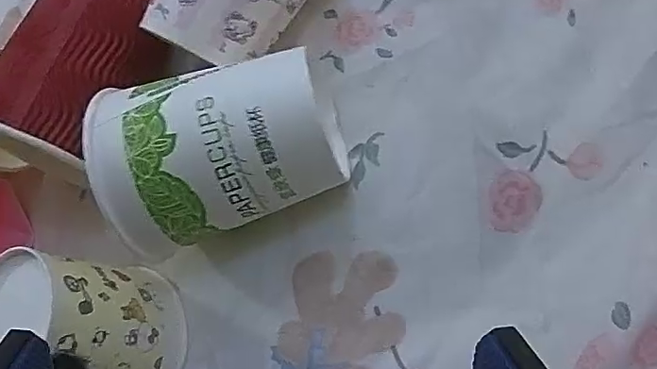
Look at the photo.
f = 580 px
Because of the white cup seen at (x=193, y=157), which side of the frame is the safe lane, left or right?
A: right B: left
A
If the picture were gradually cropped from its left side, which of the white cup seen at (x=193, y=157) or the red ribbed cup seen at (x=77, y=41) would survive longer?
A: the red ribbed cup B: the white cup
B
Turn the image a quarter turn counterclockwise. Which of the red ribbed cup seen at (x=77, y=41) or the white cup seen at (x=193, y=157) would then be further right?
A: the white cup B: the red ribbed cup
A
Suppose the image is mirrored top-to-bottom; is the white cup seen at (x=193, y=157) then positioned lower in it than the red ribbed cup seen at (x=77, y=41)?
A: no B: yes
A
